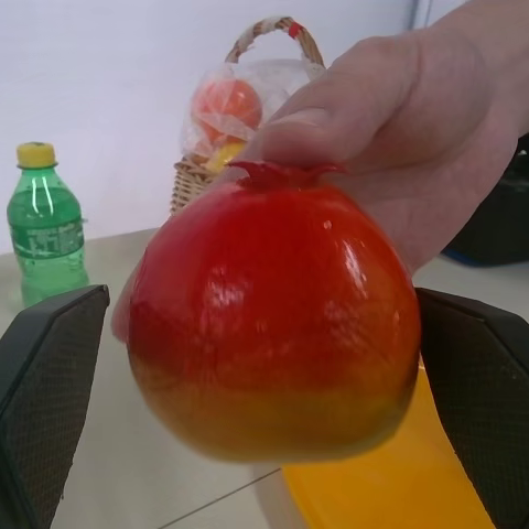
object width the fruit (mm)	60
